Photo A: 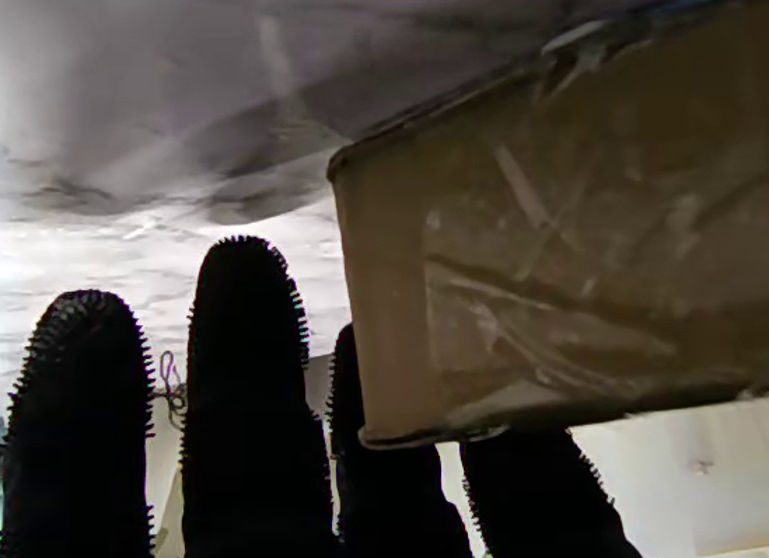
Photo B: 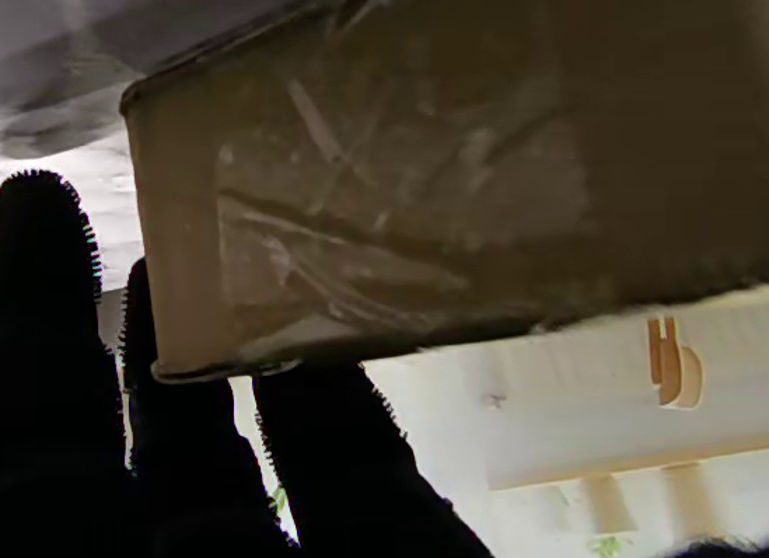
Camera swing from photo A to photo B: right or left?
Right
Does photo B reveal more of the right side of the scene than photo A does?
Yes
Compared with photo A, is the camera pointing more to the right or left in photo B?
Right
